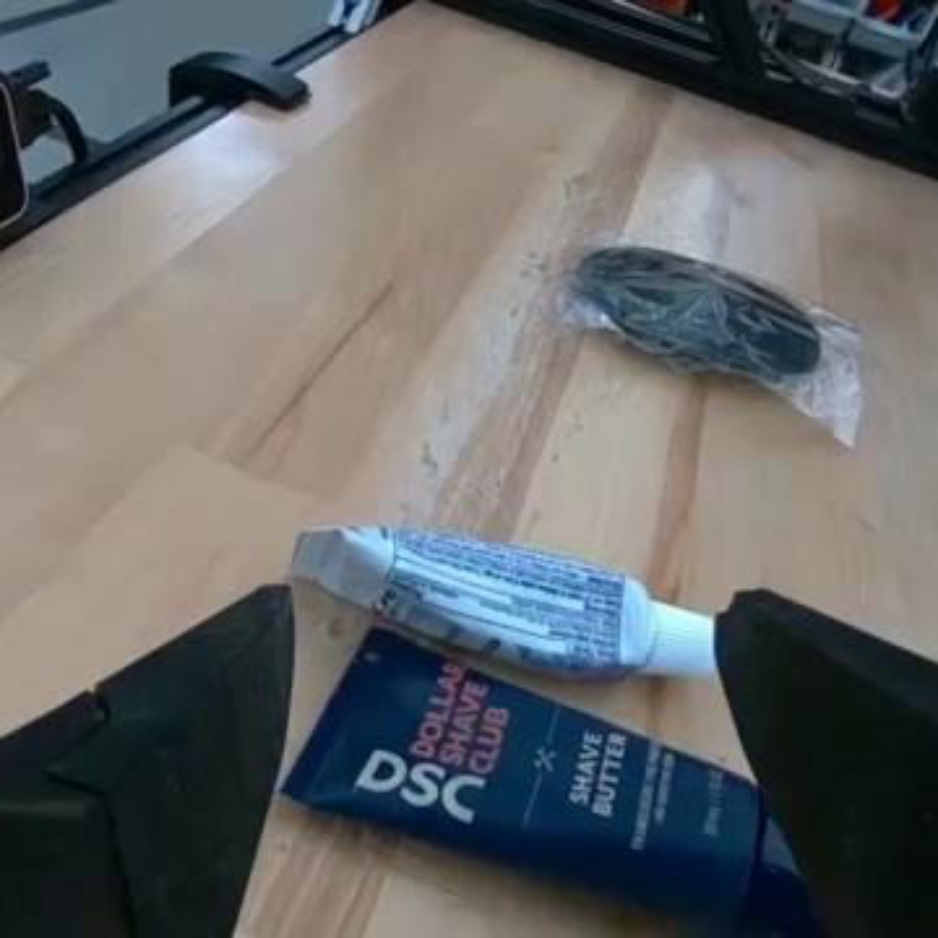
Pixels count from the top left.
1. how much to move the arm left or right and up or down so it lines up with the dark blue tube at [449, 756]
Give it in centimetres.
0.5 left, 4.9 down
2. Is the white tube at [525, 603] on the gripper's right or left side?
right
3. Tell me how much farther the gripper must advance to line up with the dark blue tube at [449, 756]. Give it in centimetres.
3.5
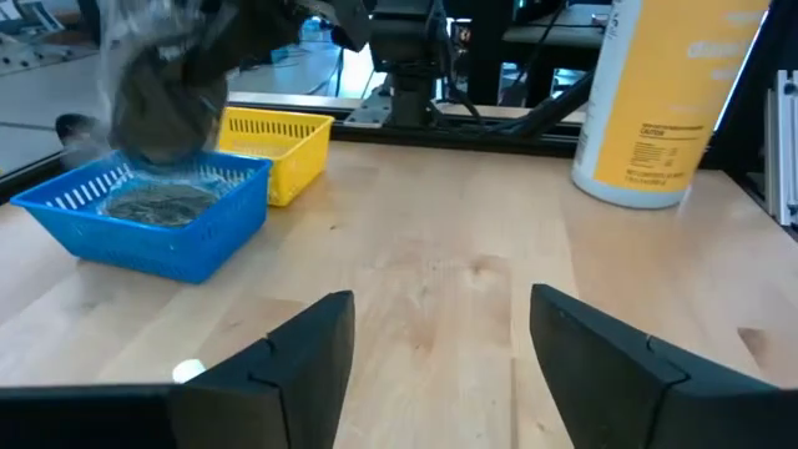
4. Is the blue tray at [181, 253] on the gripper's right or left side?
left
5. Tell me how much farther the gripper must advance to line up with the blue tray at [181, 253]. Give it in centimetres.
15.8
